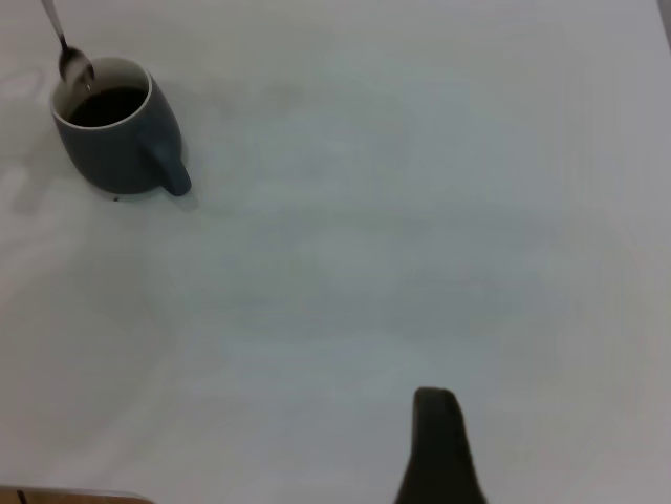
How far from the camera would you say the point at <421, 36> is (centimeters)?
approximately 65.9 cm
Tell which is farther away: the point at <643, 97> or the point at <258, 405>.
the point at <643, 97>
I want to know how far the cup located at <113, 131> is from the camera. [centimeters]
approximately 49.5 cm
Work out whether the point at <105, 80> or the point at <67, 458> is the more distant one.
the point at <105, 80>
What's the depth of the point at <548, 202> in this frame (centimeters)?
approximately 55.9 cm
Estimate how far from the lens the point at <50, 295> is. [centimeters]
approximately 51.1 cm
